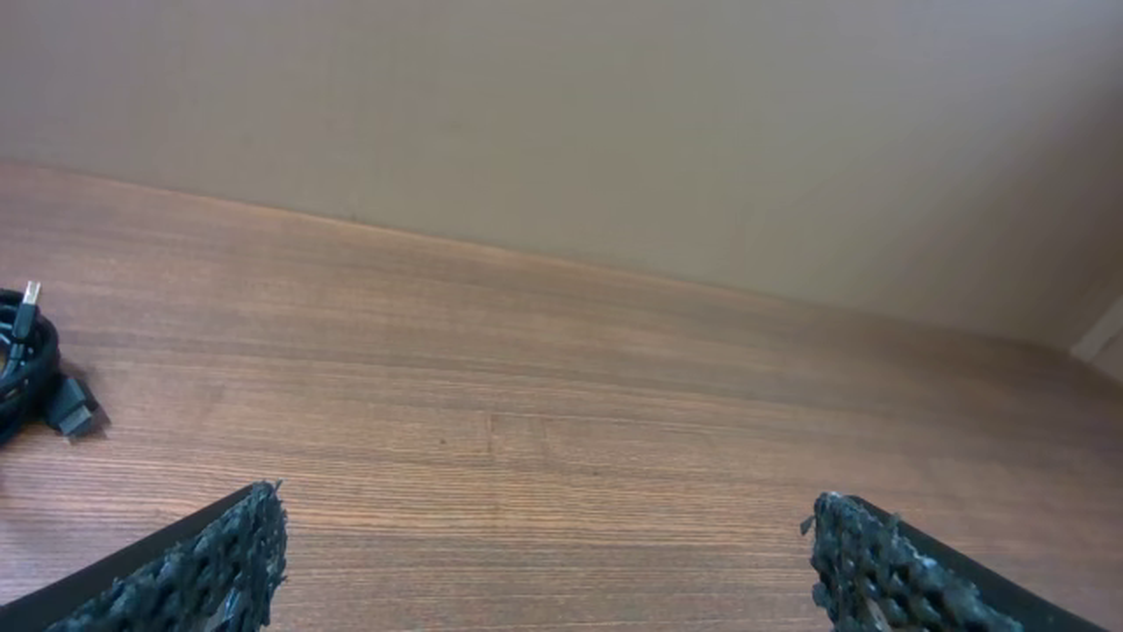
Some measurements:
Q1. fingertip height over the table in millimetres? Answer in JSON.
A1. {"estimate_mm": 177}

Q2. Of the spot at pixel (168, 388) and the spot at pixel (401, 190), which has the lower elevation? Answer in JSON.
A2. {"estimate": "spot at pixel (168, 388)"}

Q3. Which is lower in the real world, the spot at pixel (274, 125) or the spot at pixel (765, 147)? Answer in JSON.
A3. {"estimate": "spot at pixel (274, 125)"}

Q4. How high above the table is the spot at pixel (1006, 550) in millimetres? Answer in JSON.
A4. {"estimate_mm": 0}

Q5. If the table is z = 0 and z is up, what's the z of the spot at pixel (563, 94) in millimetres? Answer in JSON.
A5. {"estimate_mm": 171}

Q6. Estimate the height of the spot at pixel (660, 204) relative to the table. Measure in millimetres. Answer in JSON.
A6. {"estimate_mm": 84}

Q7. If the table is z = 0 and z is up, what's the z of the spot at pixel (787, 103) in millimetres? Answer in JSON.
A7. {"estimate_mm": 221}

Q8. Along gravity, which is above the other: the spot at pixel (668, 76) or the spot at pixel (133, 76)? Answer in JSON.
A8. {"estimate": "spot at pixel (668, 76)"}

